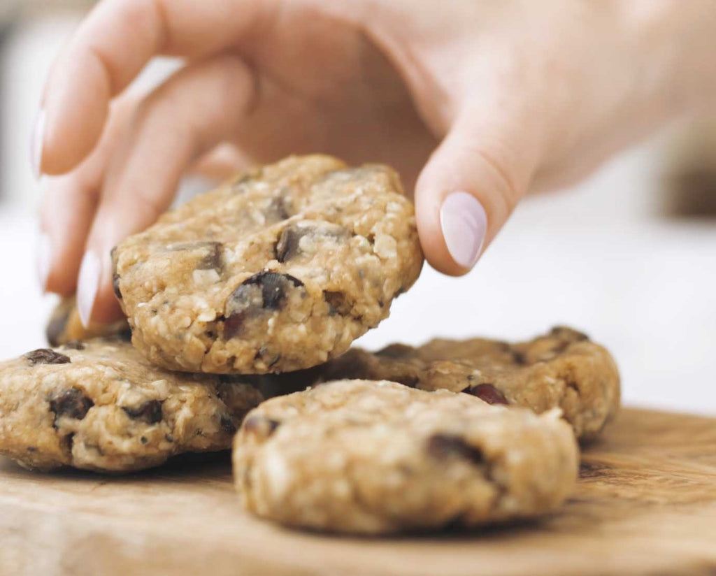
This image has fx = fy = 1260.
(1) Among the cookie seen at [399, 460] and the chocolate chip seen at [256, 298], which one is larger lengthwise?
Solution: The cookie.
(2) Which is closest to the camera between the chocolate chip seen at [256, 298] and the cookie seen at [399, 460]?
Solution: The cookie.
